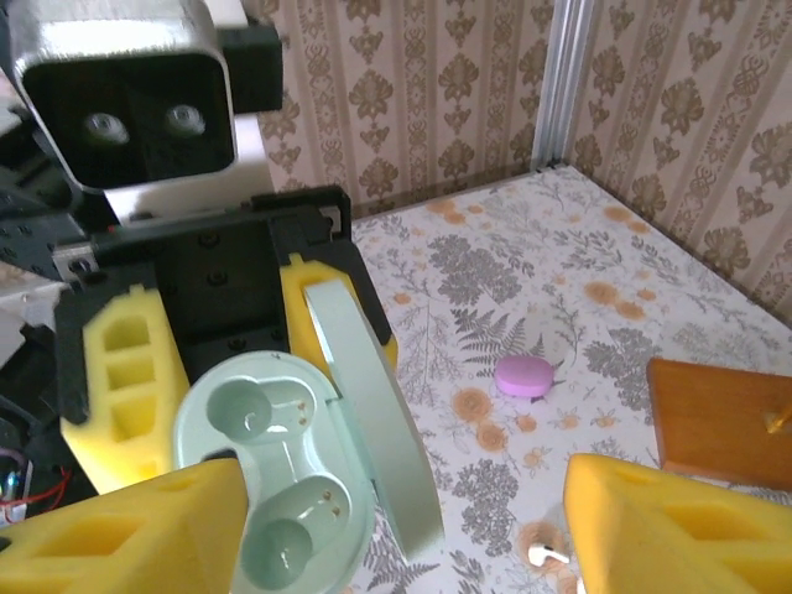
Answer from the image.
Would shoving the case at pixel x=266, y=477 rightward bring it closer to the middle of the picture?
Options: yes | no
yes
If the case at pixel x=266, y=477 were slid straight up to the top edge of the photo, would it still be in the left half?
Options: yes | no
yes
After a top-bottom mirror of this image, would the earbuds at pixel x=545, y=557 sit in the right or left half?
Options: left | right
right
